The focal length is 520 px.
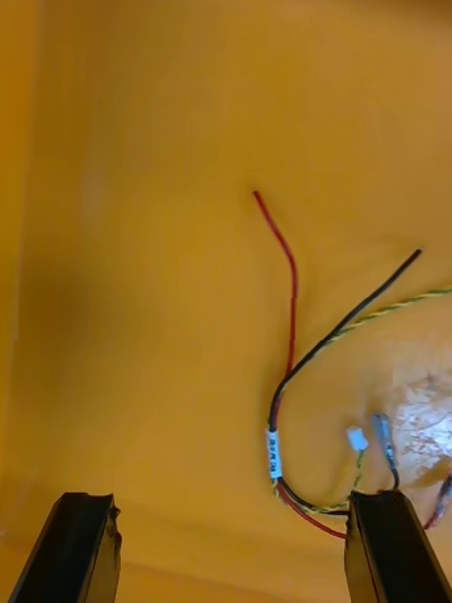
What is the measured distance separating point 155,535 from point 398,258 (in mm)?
166

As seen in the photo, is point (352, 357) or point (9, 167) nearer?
point (9, 167)

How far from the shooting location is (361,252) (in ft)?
0.55

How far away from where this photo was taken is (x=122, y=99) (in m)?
0.15

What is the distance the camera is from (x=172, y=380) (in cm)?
19.9

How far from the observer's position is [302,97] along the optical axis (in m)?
0.14

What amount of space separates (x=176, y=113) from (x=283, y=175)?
0.122 ft

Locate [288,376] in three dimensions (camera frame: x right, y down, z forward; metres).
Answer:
(0.023, 0.027, 0.192)

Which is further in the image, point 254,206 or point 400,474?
point 400,474

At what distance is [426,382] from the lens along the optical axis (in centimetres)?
19.2

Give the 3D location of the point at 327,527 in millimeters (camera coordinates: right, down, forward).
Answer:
(44, 98, 233)

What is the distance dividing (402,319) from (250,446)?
80 millimetres

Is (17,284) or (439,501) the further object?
(439,501)

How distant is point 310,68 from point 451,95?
4.1 centimetres

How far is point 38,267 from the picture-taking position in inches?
7.04

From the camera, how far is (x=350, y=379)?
7.61 inches

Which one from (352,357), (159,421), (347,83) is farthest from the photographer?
(159,421)

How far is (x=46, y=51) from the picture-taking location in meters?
0.14

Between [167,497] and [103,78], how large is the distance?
17.1 cm

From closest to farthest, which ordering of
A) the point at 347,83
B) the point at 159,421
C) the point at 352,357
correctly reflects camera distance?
the point at 347,83, the point at 352,357, the point at 159,421

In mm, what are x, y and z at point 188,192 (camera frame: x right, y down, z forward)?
(-12, -35, 162)

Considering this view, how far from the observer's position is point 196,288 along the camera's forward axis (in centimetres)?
17.9
